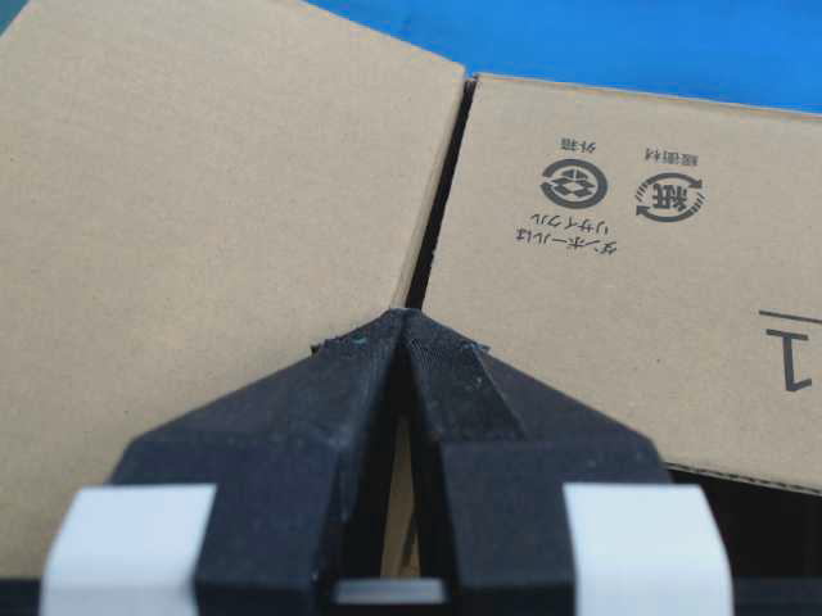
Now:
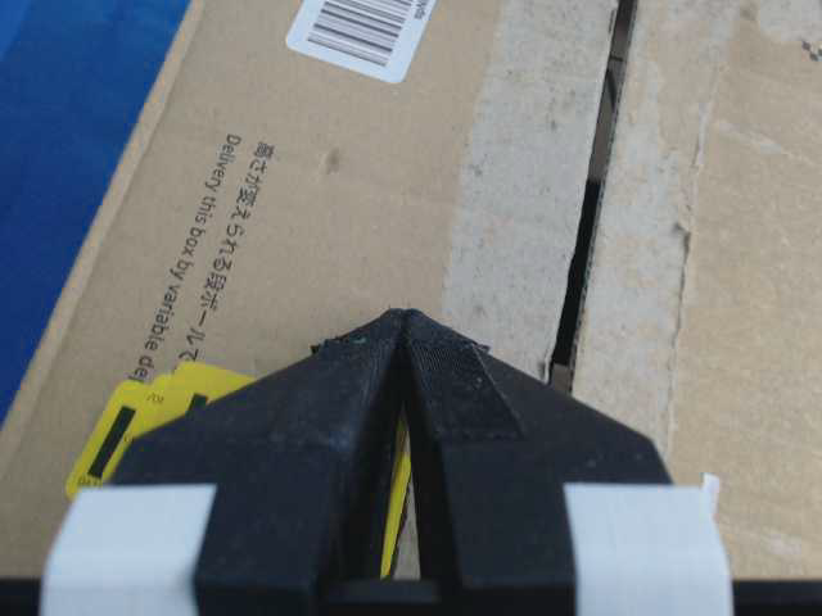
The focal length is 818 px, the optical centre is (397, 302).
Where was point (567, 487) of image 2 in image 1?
on the gripper
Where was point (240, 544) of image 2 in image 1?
on the gripper
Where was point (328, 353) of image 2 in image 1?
on the gripper
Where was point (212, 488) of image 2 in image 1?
on the gripper
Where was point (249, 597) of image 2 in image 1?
on the gripper
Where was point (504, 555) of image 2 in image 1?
on the gripper
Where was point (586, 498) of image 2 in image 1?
on the gripper
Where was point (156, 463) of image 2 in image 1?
on the gripper
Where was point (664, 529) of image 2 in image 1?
on the gripper
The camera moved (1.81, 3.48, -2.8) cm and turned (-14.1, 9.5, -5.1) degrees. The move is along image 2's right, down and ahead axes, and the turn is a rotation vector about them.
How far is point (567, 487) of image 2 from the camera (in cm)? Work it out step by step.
Match in image 1: it moves with the camera, so can't triangulate
Depth: about 7.3 cm
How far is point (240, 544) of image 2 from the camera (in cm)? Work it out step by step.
Match in image 1: it moves with the camera, so can't triangulate
Depth: about 6.5 cm
